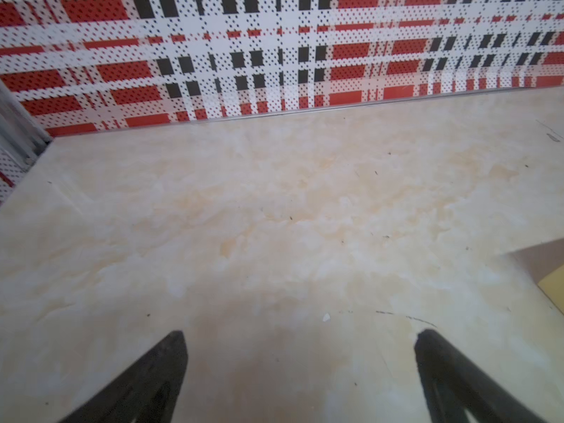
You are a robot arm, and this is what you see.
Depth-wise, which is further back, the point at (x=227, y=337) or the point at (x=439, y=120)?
The point at (x=439, y=120)

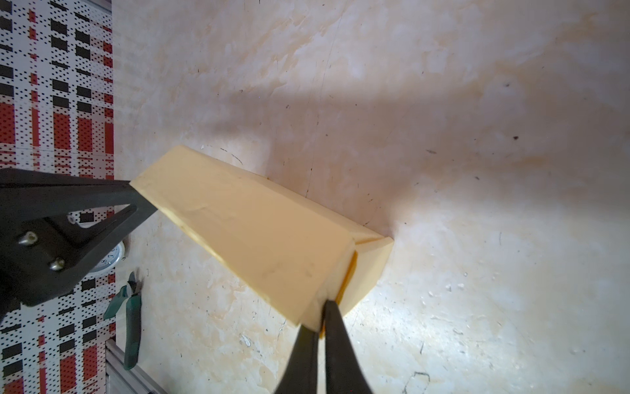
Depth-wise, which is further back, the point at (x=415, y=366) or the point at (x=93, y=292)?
The point at (x=93, y=292)

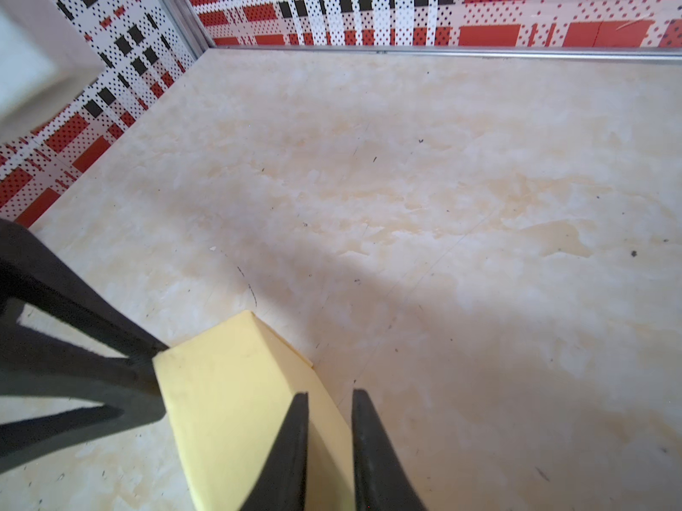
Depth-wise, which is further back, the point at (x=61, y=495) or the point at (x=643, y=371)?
The point at (x=61, y=495)

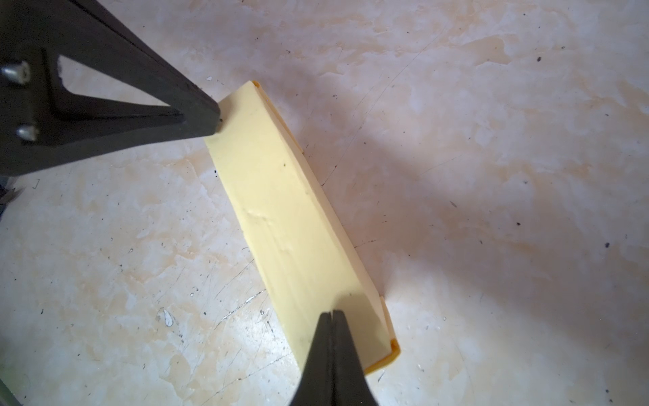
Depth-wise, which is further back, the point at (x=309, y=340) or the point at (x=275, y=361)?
The point at (x=275, y=361)

